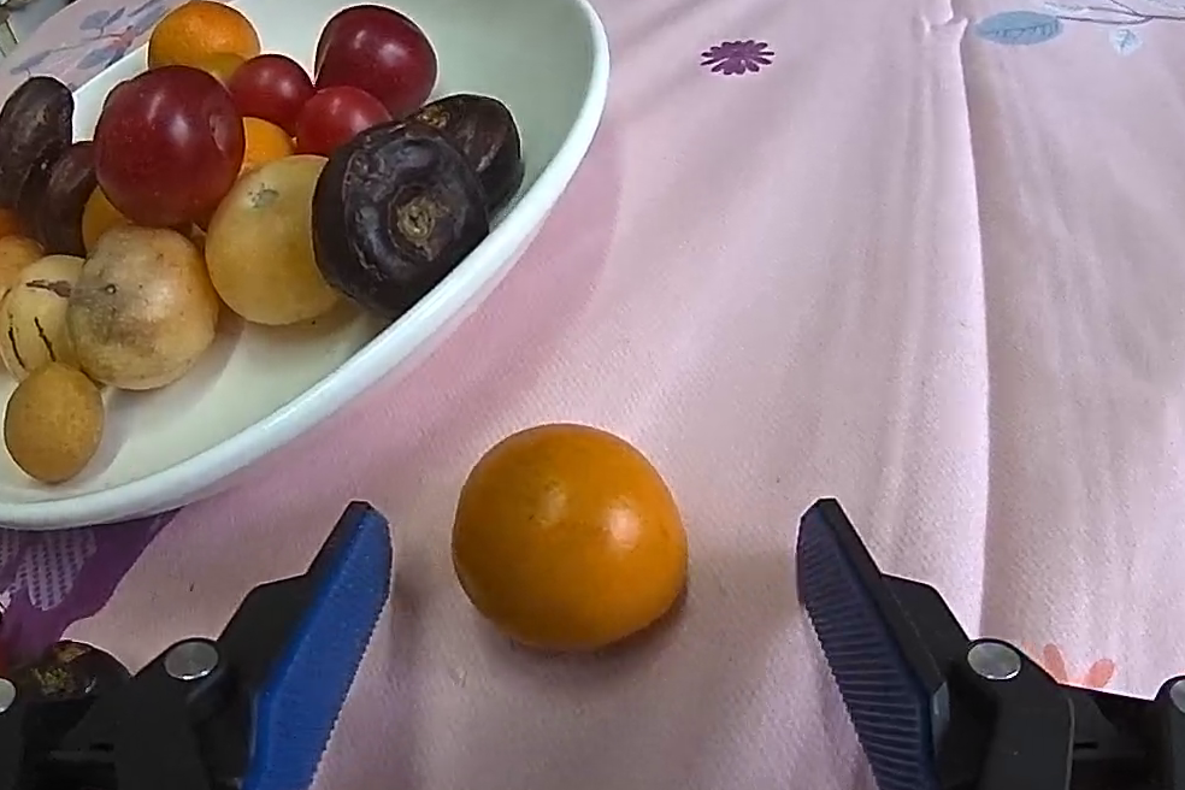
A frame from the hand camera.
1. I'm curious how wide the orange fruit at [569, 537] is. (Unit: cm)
3.6
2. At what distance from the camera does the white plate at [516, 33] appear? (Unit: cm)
22.8
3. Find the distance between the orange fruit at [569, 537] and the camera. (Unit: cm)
10.5
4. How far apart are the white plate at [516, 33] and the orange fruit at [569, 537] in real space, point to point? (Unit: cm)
17.7
